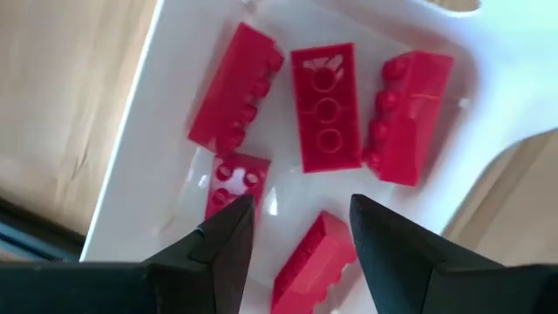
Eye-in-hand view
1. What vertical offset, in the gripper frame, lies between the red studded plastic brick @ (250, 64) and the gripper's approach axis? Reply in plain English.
Around 5.2 cm up, I think.
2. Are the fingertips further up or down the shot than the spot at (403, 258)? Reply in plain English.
The fingertips are further up in the shot.
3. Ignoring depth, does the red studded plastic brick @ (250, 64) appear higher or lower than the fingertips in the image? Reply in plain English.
In the image, the red studded plastic brick @ (250, 64) appears higher than the fingertips.
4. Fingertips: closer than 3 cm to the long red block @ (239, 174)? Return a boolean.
false
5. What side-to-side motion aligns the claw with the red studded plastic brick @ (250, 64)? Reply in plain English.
About 2.5 cm to the left, I think.
